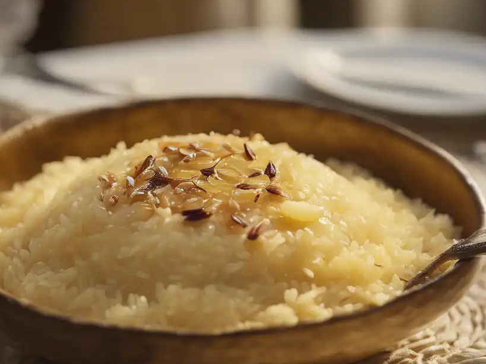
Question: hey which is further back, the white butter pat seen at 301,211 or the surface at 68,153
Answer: the surface at 68,153

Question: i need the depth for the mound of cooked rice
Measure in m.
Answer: 0.521 m

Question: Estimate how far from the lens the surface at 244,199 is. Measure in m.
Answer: 0.540 m

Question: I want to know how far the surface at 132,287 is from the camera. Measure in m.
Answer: 0.520 m

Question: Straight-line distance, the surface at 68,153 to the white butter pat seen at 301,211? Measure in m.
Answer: 0.173 m

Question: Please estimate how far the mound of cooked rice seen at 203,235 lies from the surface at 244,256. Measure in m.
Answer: 0.020 m

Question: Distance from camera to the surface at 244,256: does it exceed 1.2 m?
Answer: no

